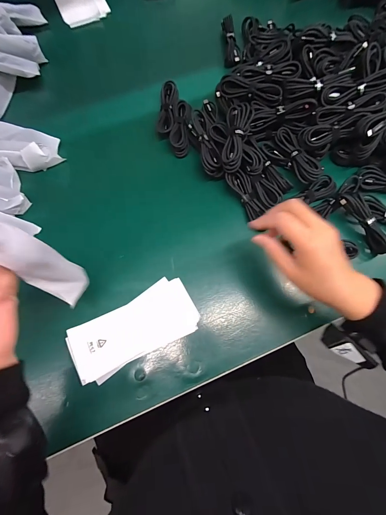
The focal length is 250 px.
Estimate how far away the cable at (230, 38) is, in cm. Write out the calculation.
Edge pixels: (228, 14), (233, 67)
Actual size ≈ 10.4 cm
Size in pixels = √((233 - 228)² + (67 - 14)²) = 53 px
Distance from the camera = focal length × actual size / size in pixels = 250 × 10.4 / 53 = 49.1 cm
